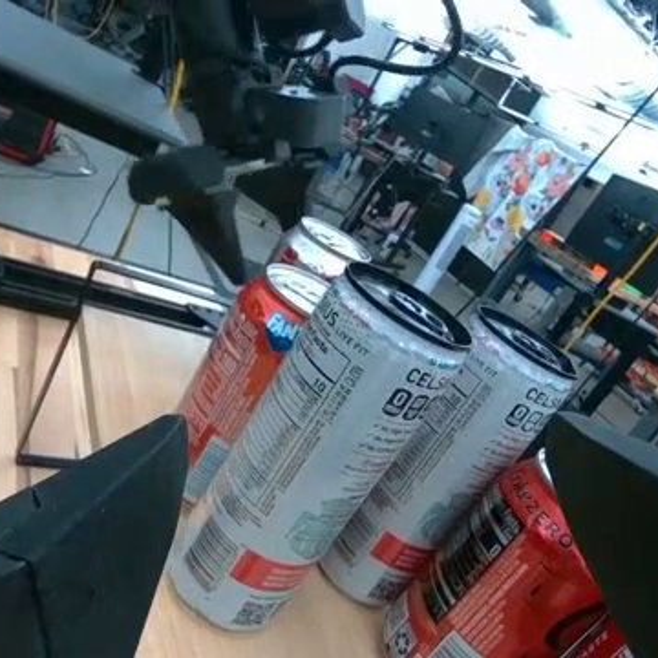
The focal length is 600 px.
If a tape measure were stretched from the red can at pixel (276, 300) to the silver can at pixel (382, 346), which way would it unroll in the image, right or left?
right
If I tell a helper to swap the silver can at pixel (382, 346) with the red can at pixel (276, 300), in which direction would they carry the silver can at pixel (382, 346) across the image, left or right?
left
